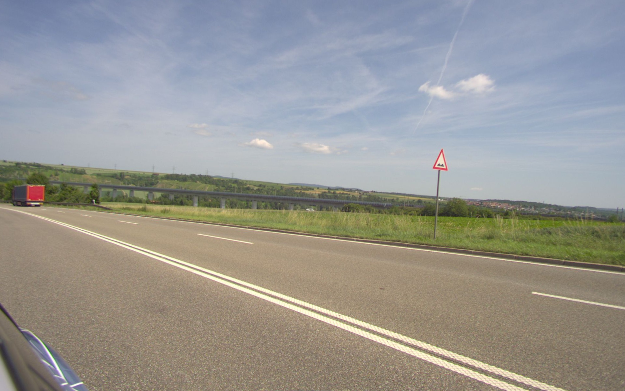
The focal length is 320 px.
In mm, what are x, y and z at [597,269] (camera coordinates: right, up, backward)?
(6268, -1574, -7016)

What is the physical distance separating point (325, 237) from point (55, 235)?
11400mm

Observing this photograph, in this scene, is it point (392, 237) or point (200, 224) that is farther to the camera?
point (200, 224)

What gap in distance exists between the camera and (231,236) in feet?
45.2

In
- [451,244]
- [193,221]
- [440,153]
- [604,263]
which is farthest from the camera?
[193,221]

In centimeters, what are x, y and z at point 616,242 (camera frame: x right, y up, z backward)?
(866, -131, -912)

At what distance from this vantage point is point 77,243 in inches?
432

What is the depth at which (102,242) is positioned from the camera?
37.3 ft

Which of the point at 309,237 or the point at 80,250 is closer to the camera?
the point at 80,250

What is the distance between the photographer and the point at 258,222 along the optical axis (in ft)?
59.6

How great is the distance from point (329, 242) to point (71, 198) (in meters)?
67.2

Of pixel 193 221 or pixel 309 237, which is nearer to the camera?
pixel 309 237

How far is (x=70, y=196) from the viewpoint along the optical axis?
6312 cm

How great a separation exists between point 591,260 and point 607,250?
1.44m

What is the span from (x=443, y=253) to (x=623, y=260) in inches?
148

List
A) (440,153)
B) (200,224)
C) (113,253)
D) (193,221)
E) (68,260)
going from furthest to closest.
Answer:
(193,221) → (200,224) → (440,153) → (113,253) → (68,260)

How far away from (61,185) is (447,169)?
8115cm

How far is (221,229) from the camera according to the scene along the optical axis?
56.8 feet

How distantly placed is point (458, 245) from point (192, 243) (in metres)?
8.63

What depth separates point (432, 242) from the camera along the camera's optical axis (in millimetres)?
10286

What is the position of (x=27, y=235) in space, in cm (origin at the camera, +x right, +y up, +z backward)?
(-1205, -170, -1396)

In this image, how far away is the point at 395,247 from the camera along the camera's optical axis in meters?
10.4

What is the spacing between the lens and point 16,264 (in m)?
7.43
